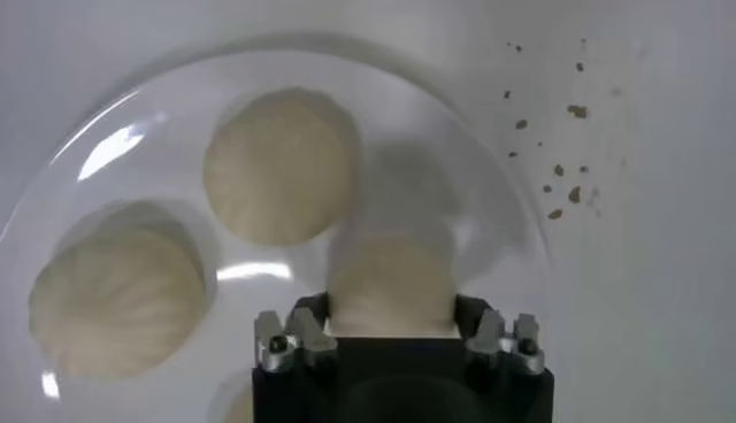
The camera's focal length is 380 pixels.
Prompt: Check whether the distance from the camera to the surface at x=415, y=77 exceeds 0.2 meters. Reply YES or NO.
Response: YES

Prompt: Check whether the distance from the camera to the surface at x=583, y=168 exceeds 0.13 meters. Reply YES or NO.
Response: YES

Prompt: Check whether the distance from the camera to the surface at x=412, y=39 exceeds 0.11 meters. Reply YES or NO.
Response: YES

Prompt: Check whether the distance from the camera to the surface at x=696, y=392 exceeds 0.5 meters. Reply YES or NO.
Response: NO

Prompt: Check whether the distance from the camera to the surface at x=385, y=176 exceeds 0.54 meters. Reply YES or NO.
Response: NO

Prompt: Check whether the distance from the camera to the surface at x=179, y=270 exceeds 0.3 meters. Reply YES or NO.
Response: NO

